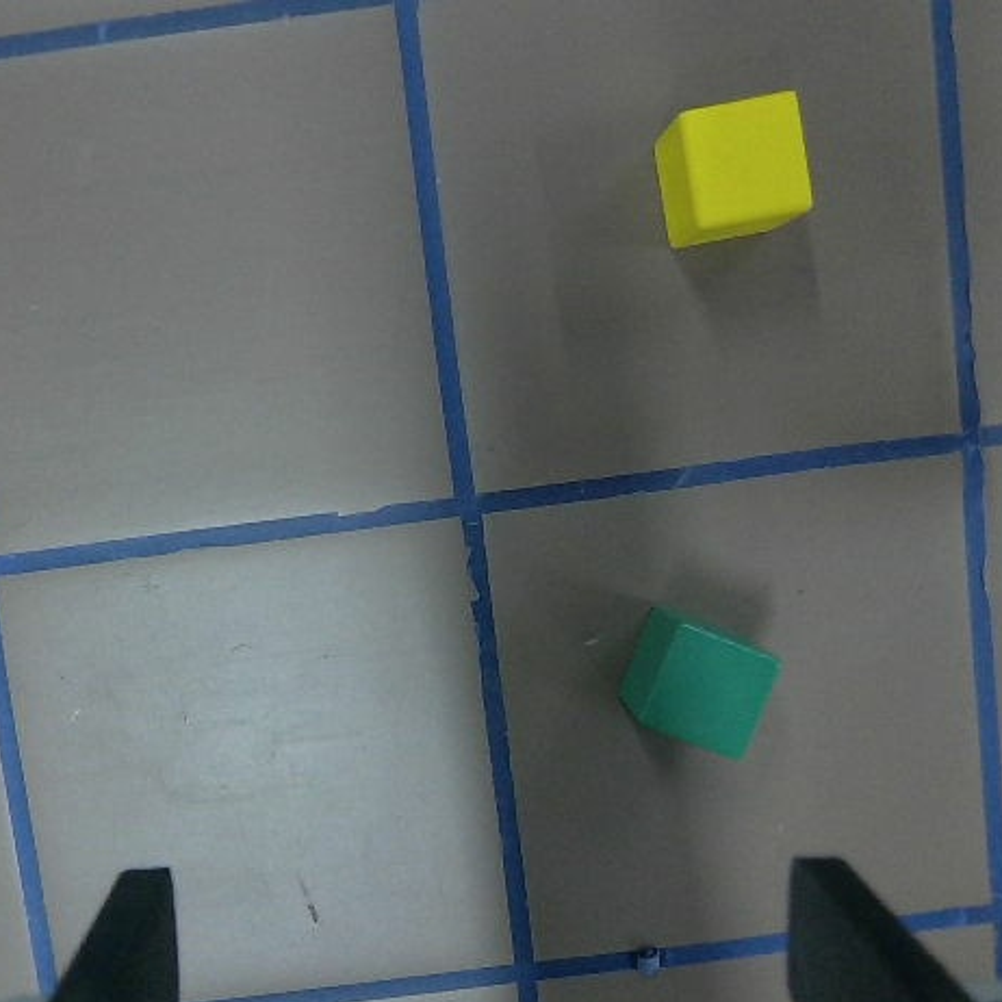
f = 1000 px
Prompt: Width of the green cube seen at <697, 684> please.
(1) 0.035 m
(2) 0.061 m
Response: 2

